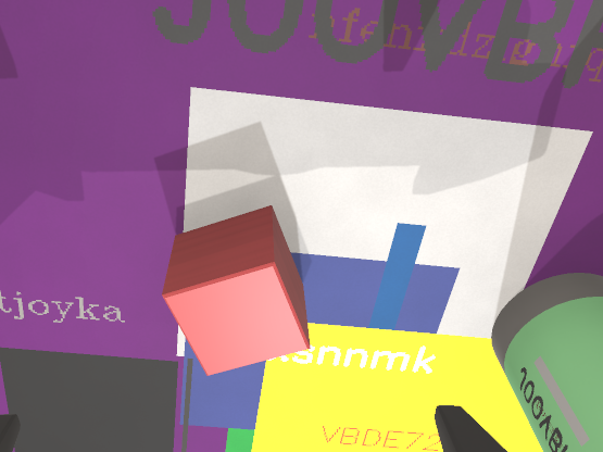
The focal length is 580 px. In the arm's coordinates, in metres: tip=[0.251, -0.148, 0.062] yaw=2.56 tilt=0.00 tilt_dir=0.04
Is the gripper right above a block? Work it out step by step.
Block: pixel (237, 292)
Where the gripper would land: (232, 312)
Offset right in the picture ≈ 0.001 m
Offset up in the picture ≈ 0.008 m
Picture right, in the arm's axes = (cos(yaw), sin(yaw)) = (cos(2.56), sin(2.56)) = (-0.836, 0.549)
Picture up, in the arm's axes = (-sin(yaw), cos(yaw)) = (-0.549, -0.836)
Move = offset right * picture right + offset up * picture up = 0.001 * (-0.836, 0.549) + 0.008 * (-0.549, -0.836) = (-0.005, -0.006) m
Goal = tip + move = (0.251, -0.148) + (-0.005, -0.006) = (0.246, -0.154) m
Length of the move = sqrt((-0.005)^2 + (-0.006)^2) = 0.008 m
Lined up (within 0.02 m)? 0.008 < 0.02, so yes
